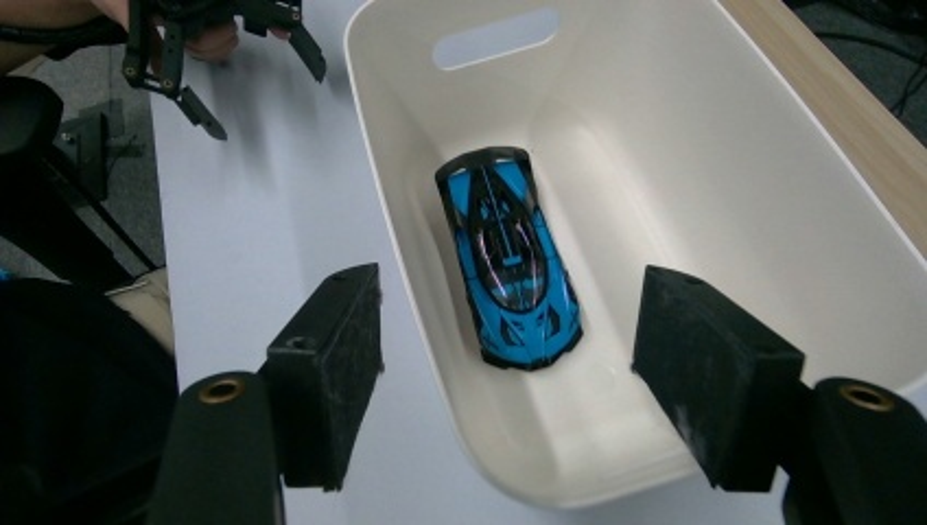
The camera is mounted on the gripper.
Do you know how wide the car is? No need to be exact. -> Maybe 6 centimetres.
longest dimension the car
No need to be exact. -> Roughly 15 centimetres.
